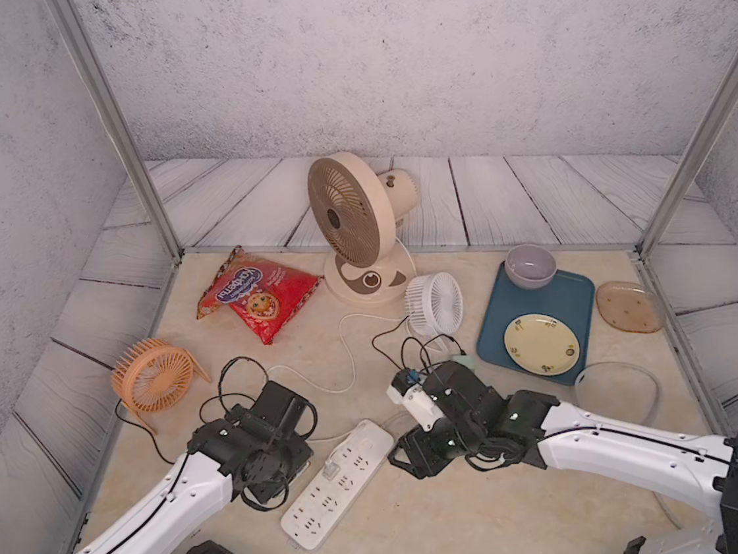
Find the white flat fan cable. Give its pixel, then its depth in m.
(346, 392), 0.981 m
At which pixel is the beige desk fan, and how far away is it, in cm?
(358, 209), 92.6 cm
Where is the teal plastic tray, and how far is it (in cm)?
(568, 296), 114.0 cm
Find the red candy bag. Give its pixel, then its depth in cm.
(266, 294), 106.3 cm
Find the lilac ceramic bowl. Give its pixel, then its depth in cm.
(528, 268), 115.3 cm
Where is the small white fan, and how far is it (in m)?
(435, 302), 0.985 m
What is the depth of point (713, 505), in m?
0.442
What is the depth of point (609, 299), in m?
1.135
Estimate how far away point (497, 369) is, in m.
0.995
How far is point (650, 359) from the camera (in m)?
1.031
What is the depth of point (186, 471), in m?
0.531
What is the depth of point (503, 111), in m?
1.004
